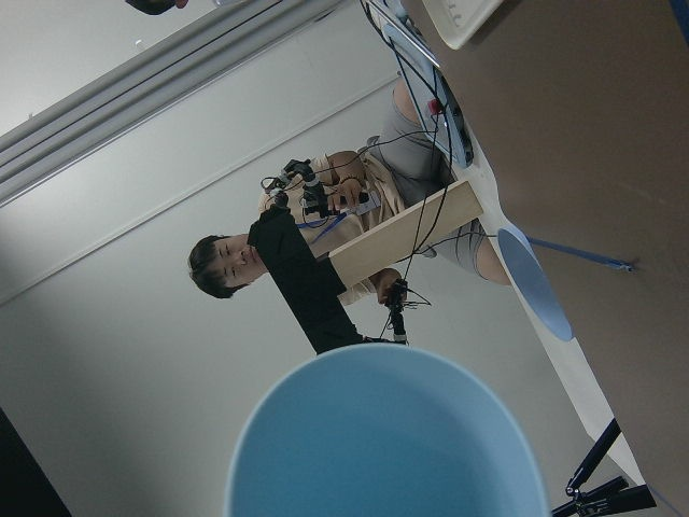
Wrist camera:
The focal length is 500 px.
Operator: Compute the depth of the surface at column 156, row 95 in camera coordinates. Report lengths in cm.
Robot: About 59.3 centimetres.
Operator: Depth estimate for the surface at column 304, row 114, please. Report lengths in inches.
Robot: Roughly 94.3 inches.
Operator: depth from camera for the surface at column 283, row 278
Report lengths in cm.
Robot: The camera is 123.5 centimetres from the surface at column 283, row 278.
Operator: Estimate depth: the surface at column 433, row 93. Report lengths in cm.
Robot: Roughly 96.4 centimetres.
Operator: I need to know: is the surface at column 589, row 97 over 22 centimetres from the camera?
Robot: Yes
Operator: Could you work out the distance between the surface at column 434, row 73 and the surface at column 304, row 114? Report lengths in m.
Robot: 1.555 metres
